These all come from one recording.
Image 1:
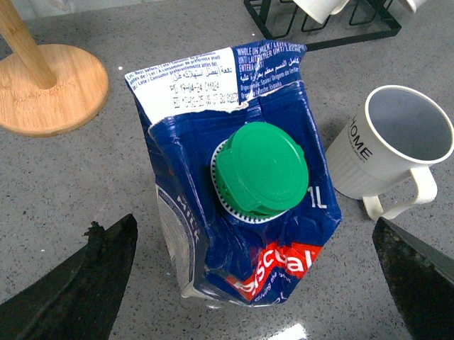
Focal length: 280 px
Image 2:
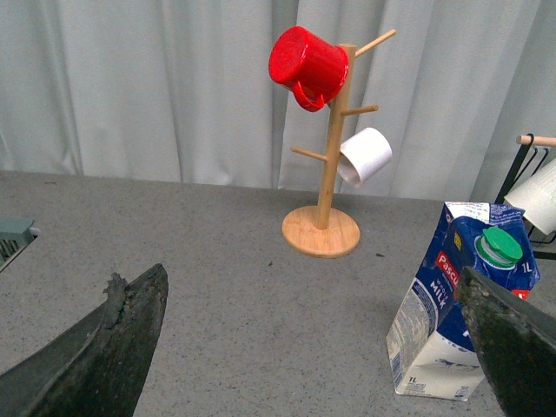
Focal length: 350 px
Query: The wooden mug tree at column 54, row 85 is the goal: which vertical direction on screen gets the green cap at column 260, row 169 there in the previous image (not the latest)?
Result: Up
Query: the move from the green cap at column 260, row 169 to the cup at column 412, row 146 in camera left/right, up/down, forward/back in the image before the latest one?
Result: Right 17.6 cm, up 2.6 cm and forward 19.5 cm
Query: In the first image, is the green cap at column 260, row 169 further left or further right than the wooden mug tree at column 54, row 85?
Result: Right
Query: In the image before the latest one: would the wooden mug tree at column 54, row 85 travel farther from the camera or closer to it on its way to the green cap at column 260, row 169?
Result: Closer
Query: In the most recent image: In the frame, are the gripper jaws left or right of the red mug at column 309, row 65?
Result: Left
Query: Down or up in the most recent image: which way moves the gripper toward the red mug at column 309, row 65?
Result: Up
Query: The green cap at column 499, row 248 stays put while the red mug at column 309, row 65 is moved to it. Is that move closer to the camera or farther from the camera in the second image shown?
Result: Closer
